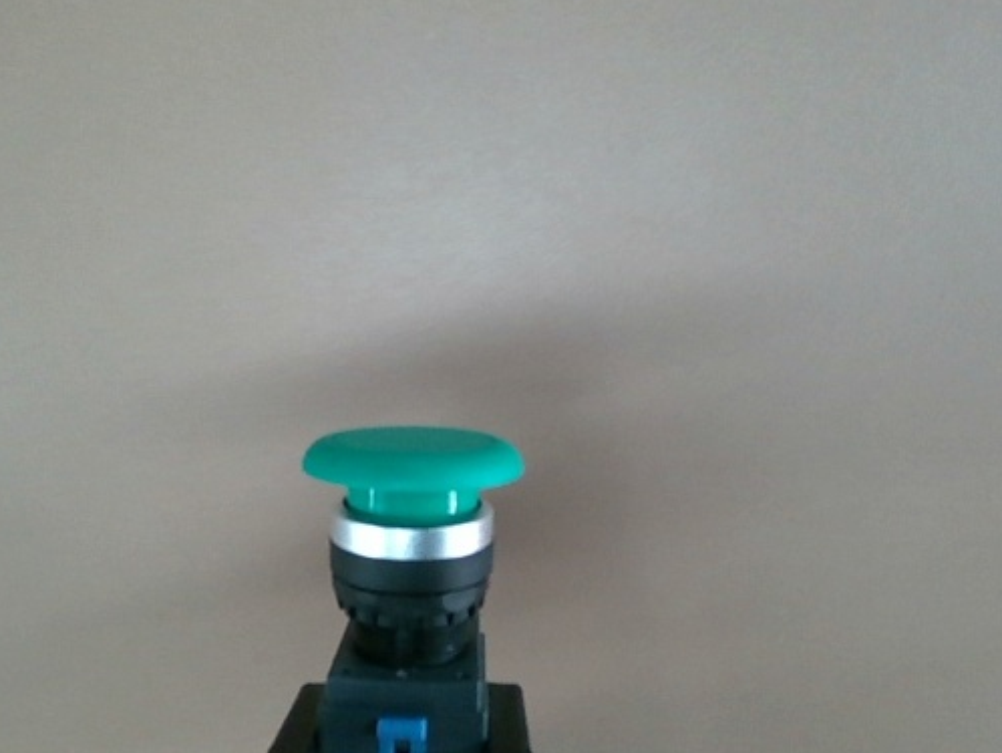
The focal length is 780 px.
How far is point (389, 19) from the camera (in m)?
0.315
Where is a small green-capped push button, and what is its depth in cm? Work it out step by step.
Position in the image: (409, 476)
Endpoints: (312, 477), (520, 477)
Apparent size = 520 − 312 = 208 px
True size ≈ 3.6 cm
Distance = focal length × true size ÷ apparent size = 780 × 3.6 ÷ 208 = 13.5 cm
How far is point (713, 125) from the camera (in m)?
0.322
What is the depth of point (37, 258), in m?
0.337
